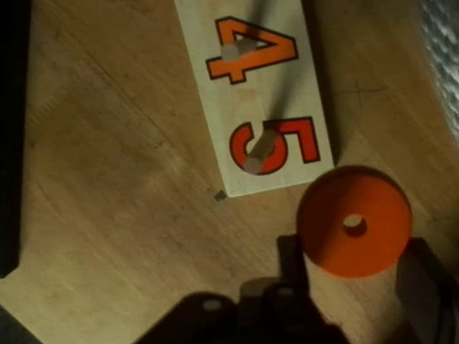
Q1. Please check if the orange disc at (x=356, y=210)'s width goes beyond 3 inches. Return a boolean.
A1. False

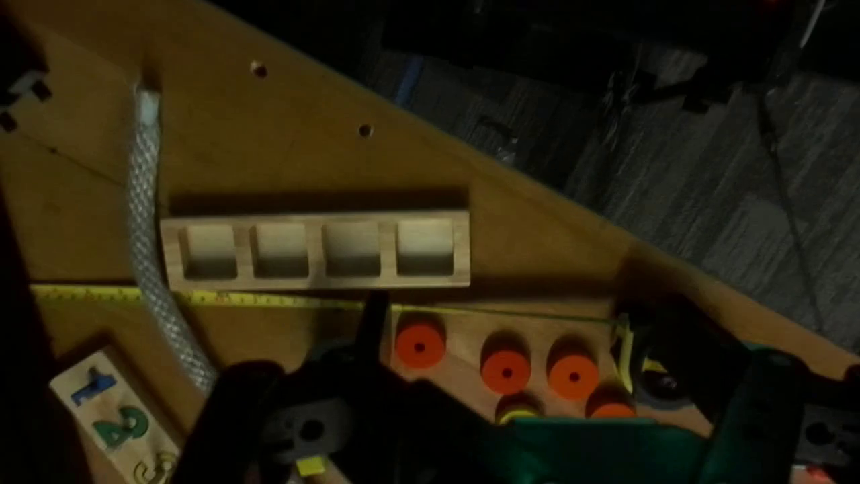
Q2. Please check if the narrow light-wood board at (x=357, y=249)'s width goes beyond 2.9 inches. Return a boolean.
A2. False

